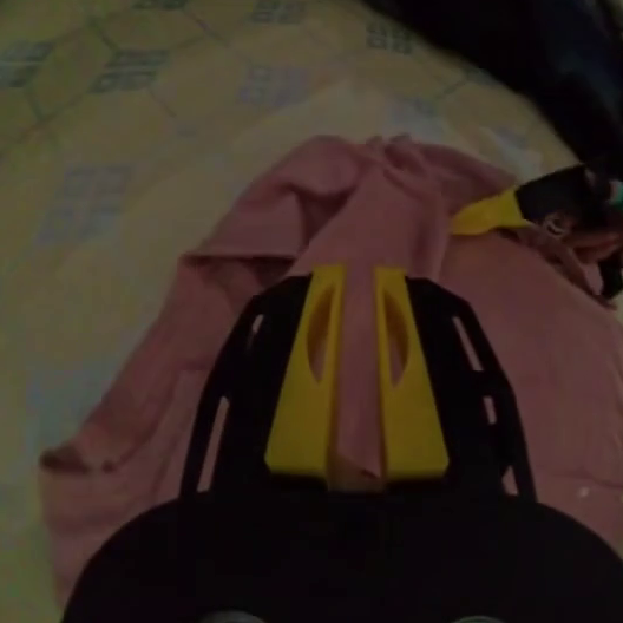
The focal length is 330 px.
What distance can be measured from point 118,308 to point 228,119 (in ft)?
0.564

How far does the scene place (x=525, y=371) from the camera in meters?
0.230

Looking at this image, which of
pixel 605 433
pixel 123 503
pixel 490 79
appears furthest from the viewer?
pixel 490 79

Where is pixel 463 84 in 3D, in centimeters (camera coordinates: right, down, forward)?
(18.2, -28.3, 32.4)

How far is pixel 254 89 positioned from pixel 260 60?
0.046 m

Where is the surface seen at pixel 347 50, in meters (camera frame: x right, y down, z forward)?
(0.029, -0.290, 0.299)

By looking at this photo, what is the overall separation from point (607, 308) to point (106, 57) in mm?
583

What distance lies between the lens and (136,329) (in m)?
0.202

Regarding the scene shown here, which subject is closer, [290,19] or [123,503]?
[123,503]

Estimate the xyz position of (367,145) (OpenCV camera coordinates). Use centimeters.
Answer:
(4.1, -13.0, 24.0)

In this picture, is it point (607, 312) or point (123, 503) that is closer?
point (123, 503)

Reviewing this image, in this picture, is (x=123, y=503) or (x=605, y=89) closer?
(x=123, y=503)

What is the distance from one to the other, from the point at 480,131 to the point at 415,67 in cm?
11.3

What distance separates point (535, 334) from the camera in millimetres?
240

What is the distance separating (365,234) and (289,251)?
51 millimetres

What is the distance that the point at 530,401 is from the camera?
223 mm

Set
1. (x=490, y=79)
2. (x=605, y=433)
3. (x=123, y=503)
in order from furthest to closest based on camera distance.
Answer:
(x=490, y=79), (x=605, y=433), (x=123, y=503)

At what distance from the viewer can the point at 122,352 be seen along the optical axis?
197 mm

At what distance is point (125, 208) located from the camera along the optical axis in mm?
217

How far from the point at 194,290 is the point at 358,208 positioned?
0.120m

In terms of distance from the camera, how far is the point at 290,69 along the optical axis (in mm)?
275

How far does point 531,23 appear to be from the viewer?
0.256 metres

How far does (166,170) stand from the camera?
229 mm
